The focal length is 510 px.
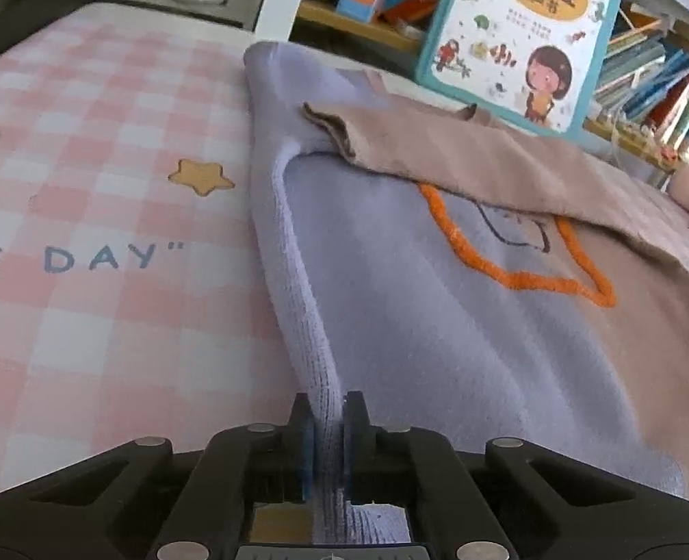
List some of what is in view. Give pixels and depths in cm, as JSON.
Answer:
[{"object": "sweater", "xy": [443, 328], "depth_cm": 20.4}, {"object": "pink checked tablecloth", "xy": [11, 233], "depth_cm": 18.0}]

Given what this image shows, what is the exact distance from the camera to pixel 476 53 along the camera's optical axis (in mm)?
553

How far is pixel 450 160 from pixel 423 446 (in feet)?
0.935

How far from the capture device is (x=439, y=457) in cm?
8.8

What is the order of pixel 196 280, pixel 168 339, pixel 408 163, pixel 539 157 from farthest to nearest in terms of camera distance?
pixel 539 157 → pixel 408 163 → pixel 196 280 → pixel 168 339

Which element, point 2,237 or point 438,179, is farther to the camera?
point 438,179

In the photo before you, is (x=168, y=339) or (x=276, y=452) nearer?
(x=276, y=452)

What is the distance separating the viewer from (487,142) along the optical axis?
395 mm

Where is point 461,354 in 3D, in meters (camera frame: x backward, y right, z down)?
(-0.193, 0.045, 0.029)

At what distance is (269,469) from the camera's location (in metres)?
0.089

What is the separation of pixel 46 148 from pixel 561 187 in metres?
0.370

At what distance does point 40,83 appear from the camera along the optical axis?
0.281 meters

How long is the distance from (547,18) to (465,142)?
1.057 feet

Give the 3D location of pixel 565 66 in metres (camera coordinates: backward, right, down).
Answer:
(-0.575, 0.287, -0.276)

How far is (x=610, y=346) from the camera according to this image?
0.857 feet

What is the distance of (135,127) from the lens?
0.276m

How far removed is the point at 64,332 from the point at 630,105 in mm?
830

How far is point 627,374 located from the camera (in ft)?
0.803
